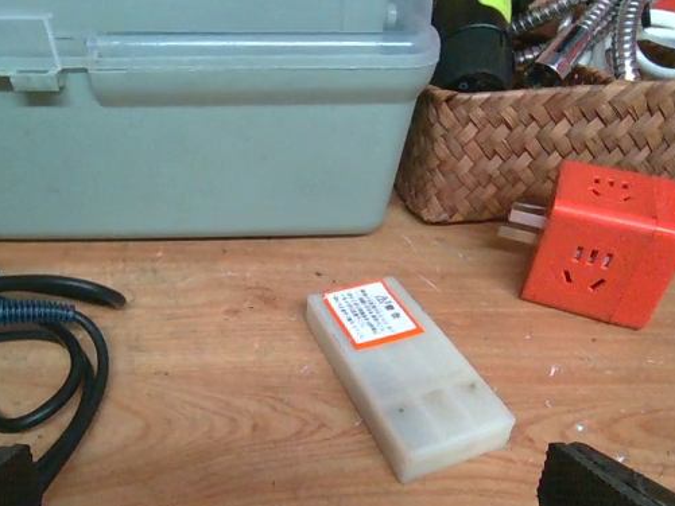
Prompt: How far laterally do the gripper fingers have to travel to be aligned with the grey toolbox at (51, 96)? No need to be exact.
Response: 11 cm to the left.

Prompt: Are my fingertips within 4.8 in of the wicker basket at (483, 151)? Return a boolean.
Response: False

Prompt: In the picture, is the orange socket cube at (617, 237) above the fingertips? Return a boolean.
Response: True.

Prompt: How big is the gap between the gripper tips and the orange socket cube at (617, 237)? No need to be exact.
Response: Approximately 22 cm.

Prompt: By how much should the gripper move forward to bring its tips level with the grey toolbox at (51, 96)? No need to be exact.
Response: Approximately 19 cm.

